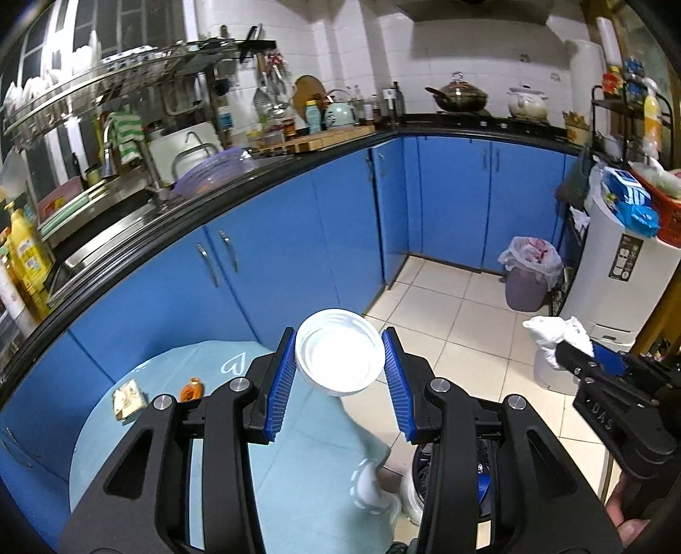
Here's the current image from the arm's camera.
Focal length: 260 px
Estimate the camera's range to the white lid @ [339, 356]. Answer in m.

0.116 m

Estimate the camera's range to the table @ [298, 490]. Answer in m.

0.209 m

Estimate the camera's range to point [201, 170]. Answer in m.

0.600 m

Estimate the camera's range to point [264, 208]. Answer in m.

0.630 m

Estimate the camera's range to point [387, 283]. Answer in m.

1.365 m

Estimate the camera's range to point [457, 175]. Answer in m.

1.131 m

